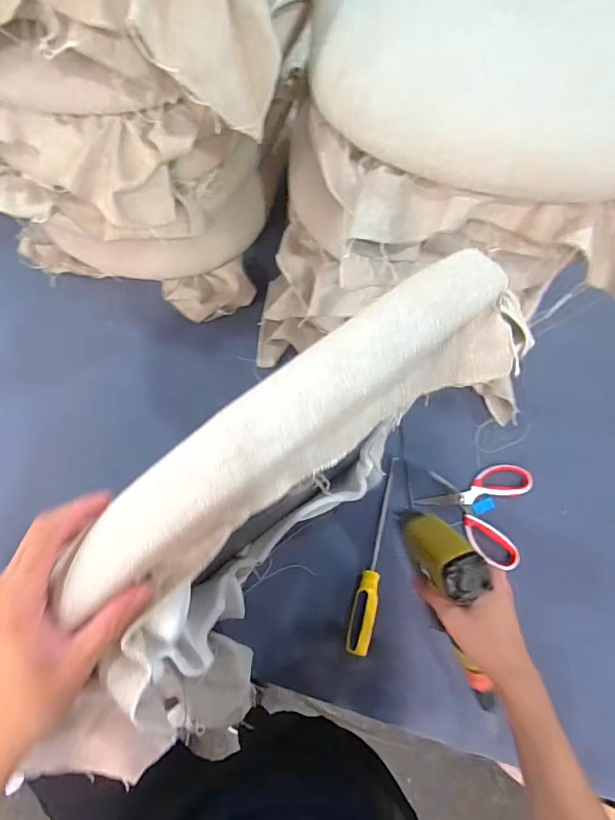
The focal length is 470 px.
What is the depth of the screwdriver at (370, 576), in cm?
69.4
